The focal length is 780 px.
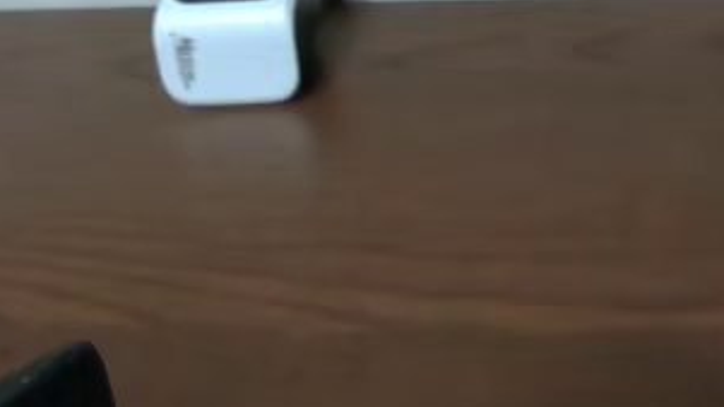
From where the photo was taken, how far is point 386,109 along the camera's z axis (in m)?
0.49

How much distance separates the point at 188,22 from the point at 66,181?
114mm

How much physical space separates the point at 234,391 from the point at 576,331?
13.9cm

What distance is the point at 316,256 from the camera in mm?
388

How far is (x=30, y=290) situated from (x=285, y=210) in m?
0.12

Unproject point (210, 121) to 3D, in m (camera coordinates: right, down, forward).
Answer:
(-0.093, -0.052, 0.509)

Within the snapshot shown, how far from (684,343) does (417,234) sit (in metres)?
0.14

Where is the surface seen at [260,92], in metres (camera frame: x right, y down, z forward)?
(-0.061, -0.069, 0.495)

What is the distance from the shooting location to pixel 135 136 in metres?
0.51

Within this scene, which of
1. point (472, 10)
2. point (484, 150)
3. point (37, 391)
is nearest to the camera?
point (37, 391)

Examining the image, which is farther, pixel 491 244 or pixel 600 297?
pixel 491 244

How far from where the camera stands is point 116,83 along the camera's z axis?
1.884ft

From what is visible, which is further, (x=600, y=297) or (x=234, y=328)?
(x=234, y=328)

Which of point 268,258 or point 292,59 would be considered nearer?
point 268,258

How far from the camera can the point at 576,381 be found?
0.981ft

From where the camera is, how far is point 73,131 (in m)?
0.53

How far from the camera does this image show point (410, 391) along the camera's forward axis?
0.31 m

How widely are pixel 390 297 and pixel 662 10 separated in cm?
32.8

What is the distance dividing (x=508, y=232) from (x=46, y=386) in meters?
0.30

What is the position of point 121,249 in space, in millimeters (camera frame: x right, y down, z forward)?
(-118, 21, 419)

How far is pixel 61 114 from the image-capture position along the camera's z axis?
54.6 cm

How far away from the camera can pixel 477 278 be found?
0.35m

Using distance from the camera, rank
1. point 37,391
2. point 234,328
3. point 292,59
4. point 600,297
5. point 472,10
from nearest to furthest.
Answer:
point 37,391, point 600,297, point 234,328, point 292,59, point 472,10
